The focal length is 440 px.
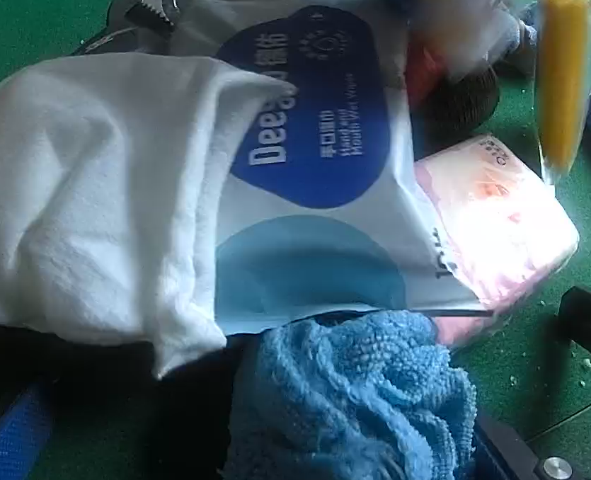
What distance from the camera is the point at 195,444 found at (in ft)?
0.336

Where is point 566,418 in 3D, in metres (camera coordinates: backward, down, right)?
(-0.115, 0.056, 0.091)

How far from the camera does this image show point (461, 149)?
14.0 cm

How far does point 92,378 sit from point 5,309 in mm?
37

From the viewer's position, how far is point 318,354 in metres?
0.078

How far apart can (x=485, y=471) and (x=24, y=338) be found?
0.129 meters

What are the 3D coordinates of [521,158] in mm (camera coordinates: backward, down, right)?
(-184, -38, 108)

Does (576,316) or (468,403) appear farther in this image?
(576,316)

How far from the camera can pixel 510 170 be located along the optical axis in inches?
5.42

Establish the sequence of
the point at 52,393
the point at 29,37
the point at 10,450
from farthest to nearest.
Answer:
the point at 29,37 → the point at 52,393 → the point at 10,450

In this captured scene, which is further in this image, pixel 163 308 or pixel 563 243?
pixel 563 243

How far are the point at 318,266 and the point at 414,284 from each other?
0.023m

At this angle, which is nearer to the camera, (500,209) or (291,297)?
(291,297)

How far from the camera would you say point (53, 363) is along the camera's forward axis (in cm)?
10.8

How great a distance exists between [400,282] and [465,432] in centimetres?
3.7

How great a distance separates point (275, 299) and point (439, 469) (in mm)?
50

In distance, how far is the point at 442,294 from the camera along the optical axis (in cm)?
9.8

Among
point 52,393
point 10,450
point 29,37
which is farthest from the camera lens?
point 29,37

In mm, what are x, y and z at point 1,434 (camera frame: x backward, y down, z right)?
(-70, 42, -61)

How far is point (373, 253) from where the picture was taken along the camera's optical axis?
9.6cm

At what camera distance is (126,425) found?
0.337 ft

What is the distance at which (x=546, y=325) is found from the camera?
0.133 meters
